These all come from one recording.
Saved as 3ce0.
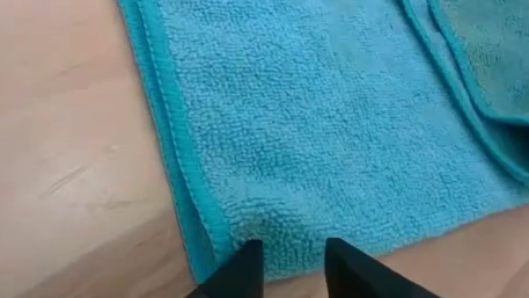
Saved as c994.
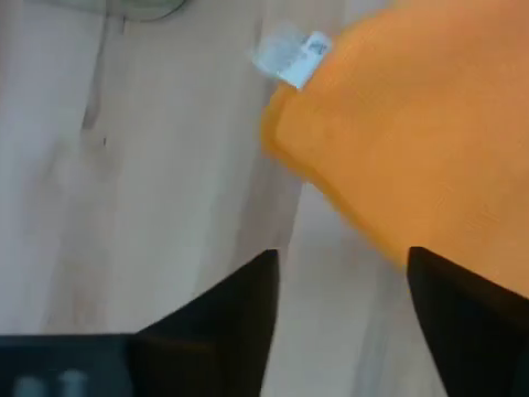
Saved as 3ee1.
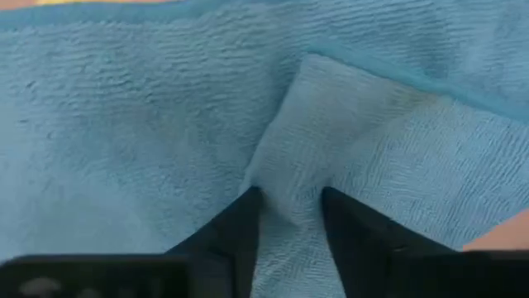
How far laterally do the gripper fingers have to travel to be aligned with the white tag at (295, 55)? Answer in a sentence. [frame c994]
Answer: Relative to the jaws, the side-to-side position of the white tag at (295, 55) is 1.6 cm to the left.
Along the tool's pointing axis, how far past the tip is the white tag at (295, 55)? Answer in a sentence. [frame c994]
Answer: The approach depth from the fingertips to the white tag at (295, 55) is about 8.4 cm.
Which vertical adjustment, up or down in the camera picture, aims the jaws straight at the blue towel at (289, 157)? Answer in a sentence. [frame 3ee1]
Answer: For the jaws to point directly at the blue towel at (289, 157), the camera frame direction is up.
